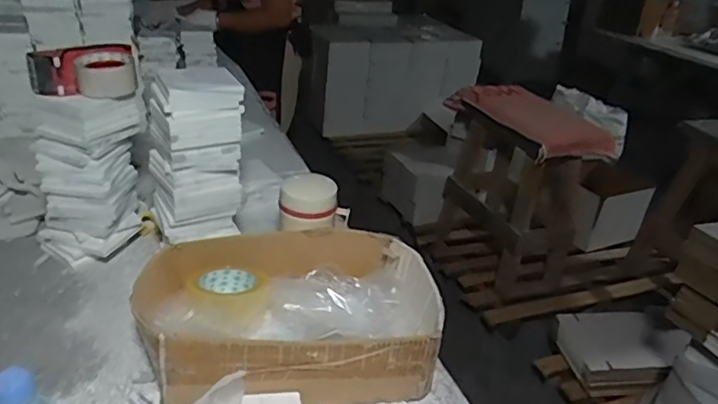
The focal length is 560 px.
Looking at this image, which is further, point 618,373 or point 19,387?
point 618,373

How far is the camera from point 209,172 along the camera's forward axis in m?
0.782

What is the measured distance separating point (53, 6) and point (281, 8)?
0.804 m

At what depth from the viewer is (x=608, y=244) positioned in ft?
7.566

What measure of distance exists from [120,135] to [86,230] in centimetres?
15.6

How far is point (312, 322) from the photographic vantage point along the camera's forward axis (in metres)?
0.738

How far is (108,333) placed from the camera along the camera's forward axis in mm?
755

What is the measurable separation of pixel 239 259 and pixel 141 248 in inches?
9.83

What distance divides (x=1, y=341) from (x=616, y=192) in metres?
2.110

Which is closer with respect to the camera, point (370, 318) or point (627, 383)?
point (370, 318)

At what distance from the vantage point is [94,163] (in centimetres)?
81.4

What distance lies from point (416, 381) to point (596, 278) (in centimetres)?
187.6

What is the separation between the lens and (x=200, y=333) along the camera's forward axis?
61.1 centimetres

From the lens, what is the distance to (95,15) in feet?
3.944

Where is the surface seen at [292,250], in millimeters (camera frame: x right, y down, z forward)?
(-98, 72, 820)

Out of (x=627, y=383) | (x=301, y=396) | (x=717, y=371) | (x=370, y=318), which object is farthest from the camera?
(x=627, y=383)

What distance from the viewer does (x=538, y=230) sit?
213.0 cm

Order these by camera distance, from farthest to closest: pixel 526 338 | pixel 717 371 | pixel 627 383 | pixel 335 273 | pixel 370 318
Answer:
pixel 526 338 > pixel 627 383 > pixel 717 371 > pixel 335 273 > pixel 370 318

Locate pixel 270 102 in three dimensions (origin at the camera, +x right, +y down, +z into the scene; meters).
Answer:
(-0.318, -0.358, 2.000)

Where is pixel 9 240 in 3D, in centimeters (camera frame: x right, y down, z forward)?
(-58.0, 6.4, 92.1)

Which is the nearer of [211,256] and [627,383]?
[211,256]

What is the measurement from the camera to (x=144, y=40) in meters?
1.518

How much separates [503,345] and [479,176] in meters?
0.698
